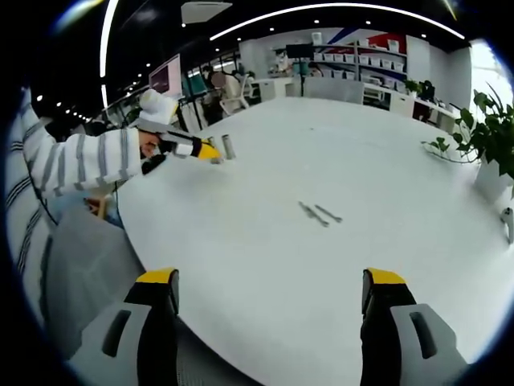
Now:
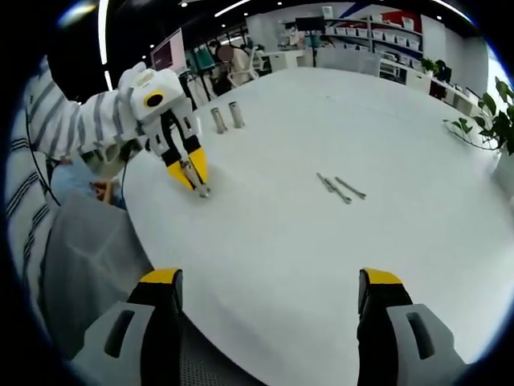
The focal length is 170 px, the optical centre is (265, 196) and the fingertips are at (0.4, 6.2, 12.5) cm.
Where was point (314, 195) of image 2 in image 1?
[296, 221]
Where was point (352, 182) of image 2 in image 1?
[330, 209]
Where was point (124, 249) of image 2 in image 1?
[121, 264]
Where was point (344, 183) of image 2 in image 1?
[323, 210]
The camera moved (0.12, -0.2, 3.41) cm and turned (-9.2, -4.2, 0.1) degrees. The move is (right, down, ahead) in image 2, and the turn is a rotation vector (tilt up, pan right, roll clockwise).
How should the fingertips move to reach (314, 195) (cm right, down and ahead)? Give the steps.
Match in image 1: (296, 221)
Lens distortion: small
Without the rotation = (296, 221) rotated by (9.2, 4.2, -0.1) degrees = (309, 194)
Shift in x = 309 - 314 = -5 px, too small to triangulate
Depth ≈ 21.7 cm
Right of the camera ≈ 6.4 cm
Down from the camera ≈ -0.2 cm
Offset = (right, down, depth) - fingertips = (6.4, -0.2, 21.7) - (0.4, 6.2, 12.5) = (6.0, -6.4, 9.2) cm
Between the fingers? no
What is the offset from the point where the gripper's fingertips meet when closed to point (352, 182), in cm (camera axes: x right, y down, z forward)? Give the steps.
Match in image 1: (330, 209)
Lens distortion: small
Without the rotation = (330, 209) rotated by (9.2, 4.2, -0.1) degrees = (345, 181)
Shift in x = 345 - 352 = -7 px, too small to triangulate
Depth ≈ 21.6 cm
Right of the camera ≈ 12.2 cm
Down from the camera ≈ -1.9 cm
Offset = (right, down, depth) - fingertips = (12.2, -1.9, 21.6) - (0.4, 6.2, 12.5) = (11.8, -8.1, 9.1) cm
Between the fingers? no
